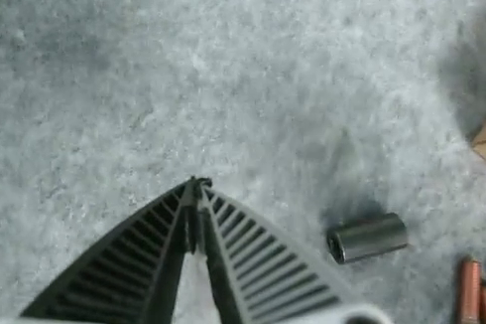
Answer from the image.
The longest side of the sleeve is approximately 4 centimetres.
